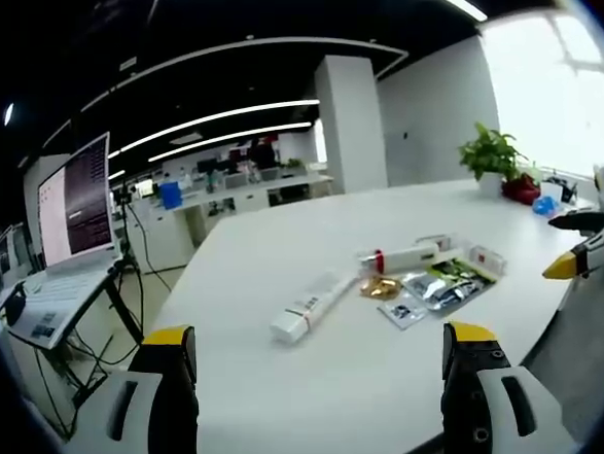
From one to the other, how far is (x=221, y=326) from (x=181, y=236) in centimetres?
251.9

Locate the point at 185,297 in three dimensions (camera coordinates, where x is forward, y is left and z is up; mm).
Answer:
(405, 253, -147)

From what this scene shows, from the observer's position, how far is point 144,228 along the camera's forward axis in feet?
7.17

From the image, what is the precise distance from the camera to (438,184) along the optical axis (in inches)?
48.40

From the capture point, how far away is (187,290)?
42.8cm

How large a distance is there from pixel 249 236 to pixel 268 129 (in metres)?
5.21

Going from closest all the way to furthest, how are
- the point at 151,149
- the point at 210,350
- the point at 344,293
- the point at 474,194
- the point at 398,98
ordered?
1. the point at 210,350
2. the point at 344,293
3. the point at 474,194
4. the point at 398,98
5. the point at 151,149

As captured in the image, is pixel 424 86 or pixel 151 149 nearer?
pixel 424 86

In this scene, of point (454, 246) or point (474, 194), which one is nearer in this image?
point (454, 246)

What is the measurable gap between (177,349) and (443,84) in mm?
3221

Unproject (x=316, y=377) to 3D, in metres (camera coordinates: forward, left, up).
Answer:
(0.200, -0.014, -0.166)

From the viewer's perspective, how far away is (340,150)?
2.73m

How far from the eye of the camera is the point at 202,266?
0.55 m

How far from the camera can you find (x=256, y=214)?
1083 millimetres

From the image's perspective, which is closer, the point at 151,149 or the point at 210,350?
the point at 210,350

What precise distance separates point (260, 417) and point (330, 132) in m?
3.12

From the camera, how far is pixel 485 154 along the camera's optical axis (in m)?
0.73

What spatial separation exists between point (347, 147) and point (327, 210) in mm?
2104

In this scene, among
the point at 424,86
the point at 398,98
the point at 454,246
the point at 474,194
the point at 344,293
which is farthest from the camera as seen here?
the point at 398,98

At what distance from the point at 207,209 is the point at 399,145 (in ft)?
14.24

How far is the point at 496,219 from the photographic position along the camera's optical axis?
0.51 meters

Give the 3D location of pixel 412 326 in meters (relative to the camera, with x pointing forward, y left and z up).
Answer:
(0.240, -0.145, -0.132)

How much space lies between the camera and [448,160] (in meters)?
2.27
